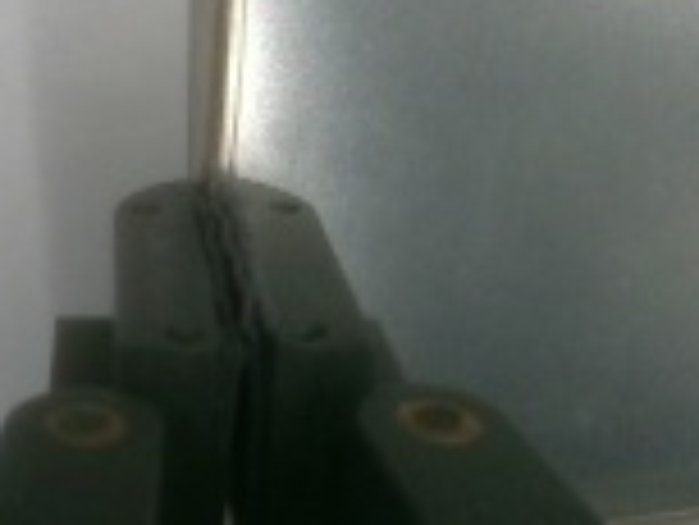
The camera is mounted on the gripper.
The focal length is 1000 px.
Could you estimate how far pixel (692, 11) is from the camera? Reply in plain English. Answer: About 0.165 m from the camera.
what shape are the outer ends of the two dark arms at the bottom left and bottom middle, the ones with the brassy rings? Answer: their ends are rounded.
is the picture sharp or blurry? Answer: pretty blurry
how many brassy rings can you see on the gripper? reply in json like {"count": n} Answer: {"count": 2}
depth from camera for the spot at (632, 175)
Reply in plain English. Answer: Roughly 0.165 m from the viewpoint.
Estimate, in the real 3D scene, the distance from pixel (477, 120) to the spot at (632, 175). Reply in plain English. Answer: About 0.028 m, straight-line.
